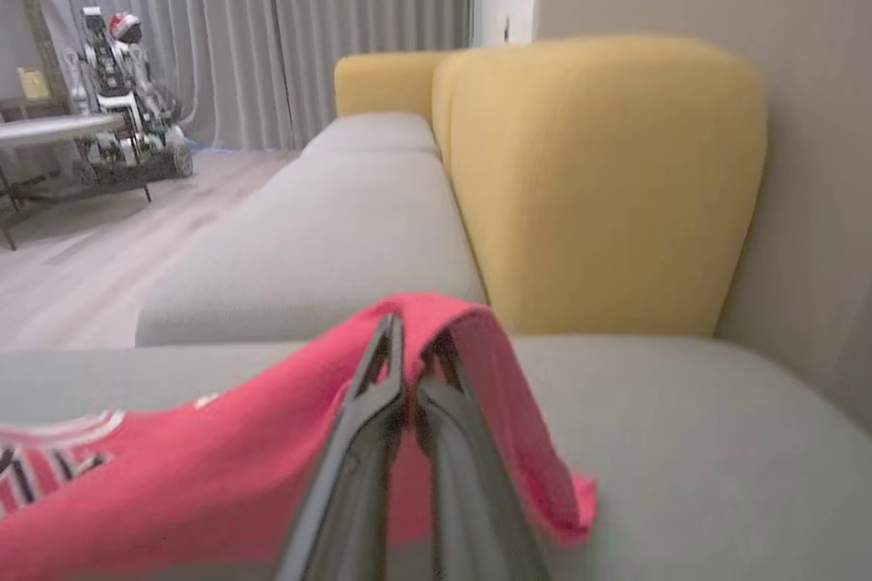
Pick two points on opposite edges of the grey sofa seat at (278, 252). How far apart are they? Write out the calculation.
Physical span ~ 60.2 cm
Edge pixels: (162, 277), (458, 215)
Apparent span = sqrt((458 - 162)**2 + (277 - 215)**2) = 302 px
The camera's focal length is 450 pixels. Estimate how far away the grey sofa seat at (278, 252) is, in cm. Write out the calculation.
Depth = focal length * physical span / apparent span = 450 * 60.2 / 302 = 89.7 cm
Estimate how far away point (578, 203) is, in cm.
55.6
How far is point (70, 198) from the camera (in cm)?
237.1
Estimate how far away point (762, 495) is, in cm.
32.1
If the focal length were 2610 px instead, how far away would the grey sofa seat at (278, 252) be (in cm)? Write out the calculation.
Depth = focal length * physical span / apparent span = 2610 * 60.2 / 302 = 520.3 cm
